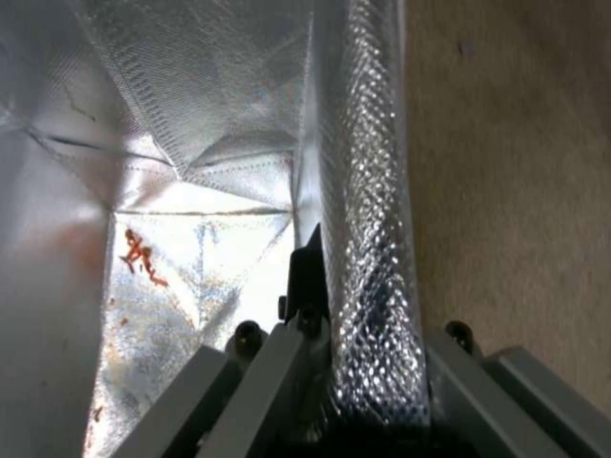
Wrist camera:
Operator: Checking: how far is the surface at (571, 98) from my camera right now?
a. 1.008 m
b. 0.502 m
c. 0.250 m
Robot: b
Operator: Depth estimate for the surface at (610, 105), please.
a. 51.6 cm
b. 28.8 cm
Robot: a
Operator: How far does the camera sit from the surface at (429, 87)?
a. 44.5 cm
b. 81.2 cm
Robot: a
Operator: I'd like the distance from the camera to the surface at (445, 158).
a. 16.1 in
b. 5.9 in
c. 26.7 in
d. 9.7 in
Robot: a
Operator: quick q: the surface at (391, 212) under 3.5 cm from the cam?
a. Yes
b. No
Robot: b
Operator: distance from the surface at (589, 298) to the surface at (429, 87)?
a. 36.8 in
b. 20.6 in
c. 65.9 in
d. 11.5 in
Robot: d
